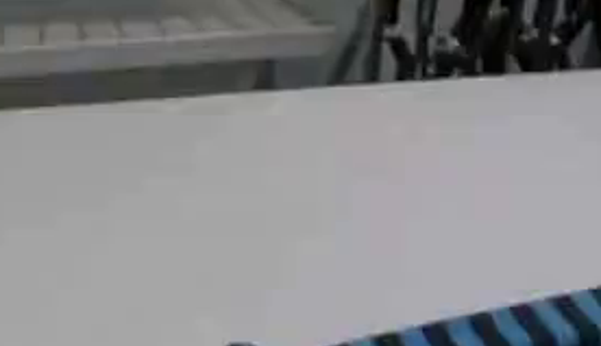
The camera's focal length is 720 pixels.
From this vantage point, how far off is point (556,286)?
361 mm
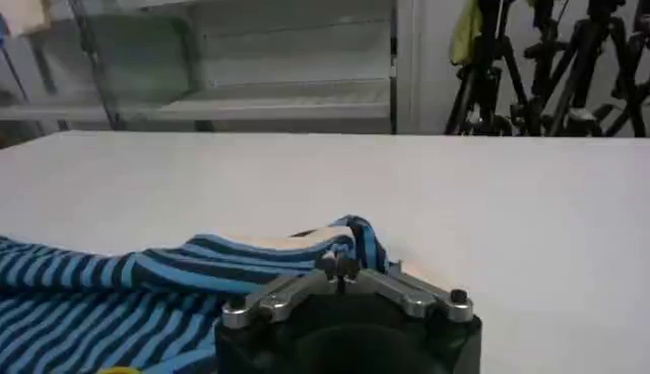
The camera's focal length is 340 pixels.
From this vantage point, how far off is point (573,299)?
217 mm
